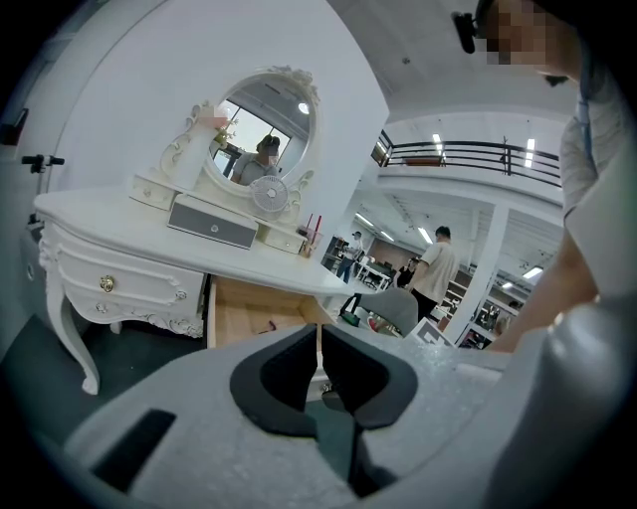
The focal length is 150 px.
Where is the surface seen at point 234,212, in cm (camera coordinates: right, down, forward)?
(-31.3, -15.0, 50.7)

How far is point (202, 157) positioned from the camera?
0.41 m

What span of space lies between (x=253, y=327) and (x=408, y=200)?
416.1 centimetres

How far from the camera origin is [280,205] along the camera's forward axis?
0.60 m

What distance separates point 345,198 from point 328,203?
0.15 m

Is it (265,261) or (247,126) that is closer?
(265,261)

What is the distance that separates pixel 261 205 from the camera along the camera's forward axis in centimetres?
55.7

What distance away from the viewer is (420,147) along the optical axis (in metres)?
2.71

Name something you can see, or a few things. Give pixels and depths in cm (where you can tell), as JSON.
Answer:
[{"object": "oval mirror", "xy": [264, 130]}, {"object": "small fan", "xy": [270, 196], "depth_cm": 57.0}]

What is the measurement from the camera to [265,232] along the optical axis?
0.61 m

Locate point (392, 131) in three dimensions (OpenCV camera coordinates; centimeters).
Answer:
(190.0, -311.0, 300.2)

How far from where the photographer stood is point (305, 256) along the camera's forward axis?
728mm

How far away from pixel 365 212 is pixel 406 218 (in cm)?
133.1

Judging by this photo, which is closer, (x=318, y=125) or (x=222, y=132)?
(x=222, y=132)

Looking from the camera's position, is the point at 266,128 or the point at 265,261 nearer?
the point at 265,261

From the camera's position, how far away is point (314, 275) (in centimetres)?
51.8

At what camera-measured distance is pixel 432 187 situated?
218.9 centimetres

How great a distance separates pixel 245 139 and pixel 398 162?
12.691 feet
